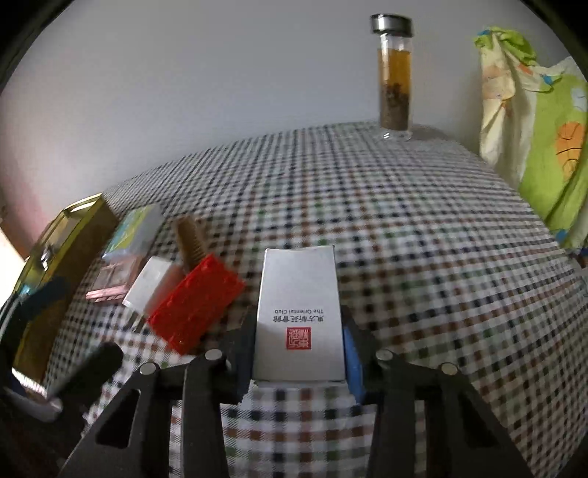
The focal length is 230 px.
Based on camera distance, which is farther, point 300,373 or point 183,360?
point 183,360

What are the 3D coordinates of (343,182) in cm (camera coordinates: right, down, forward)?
(4.7, -7.1, 21.6)

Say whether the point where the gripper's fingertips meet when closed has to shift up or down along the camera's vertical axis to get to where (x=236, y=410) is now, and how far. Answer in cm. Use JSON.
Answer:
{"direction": "down", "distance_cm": 4.5}

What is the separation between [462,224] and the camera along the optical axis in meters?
0.16

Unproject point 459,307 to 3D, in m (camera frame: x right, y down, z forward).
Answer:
(0.102, 0.034, 0.112)

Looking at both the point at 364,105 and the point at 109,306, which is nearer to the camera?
the point at 109,306

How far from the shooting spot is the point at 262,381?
8.6 centimetres

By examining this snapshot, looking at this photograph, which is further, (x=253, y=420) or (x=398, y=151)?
(x=398, y=151)

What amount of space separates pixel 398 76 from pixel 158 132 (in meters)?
0.41

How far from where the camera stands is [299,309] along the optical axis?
0.342ft

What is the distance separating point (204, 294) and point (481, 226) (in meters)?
0.23

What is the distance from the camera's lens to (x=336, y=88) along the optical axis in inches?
11.84

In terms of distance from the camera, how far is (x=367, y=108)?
1.070 ft

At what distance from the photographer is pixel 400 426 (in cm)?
4.3

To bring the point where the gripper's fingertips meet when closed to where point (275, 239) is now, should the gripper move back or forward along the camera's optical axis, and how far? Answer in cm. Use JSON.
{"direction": "forward", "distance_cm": 4.3}

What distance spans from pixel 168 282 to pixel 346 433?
0.460ft

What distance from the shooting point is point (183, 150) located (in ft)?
1.17

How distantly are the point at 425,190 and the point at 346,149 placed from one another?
124mm

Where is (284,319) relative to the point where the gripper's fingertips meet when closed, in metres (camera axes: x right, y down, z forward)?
(-0.007, -0.006, -0.028)

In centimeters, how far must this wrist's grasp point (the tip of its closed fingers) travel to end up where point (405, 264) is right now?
7.9

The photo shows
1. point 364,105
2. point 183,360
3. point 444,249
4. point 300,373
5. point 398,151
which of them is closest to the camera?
point 300,373

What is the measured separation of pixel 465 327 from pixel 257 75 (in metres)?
0.41

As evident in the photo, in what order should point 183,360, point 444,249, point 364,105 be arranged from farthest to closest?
1. point 364,105
2. point 444,249
3. point 183,360

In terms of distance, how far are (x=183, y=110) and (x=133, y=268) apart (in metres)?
0.31

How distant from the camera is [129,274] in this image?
14.7cm

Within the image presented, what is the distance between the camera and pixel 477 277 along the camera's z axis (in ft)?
0.40

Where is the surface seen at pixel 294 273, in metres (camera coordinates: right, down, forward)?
(-0.001, 0.010, 0.118)
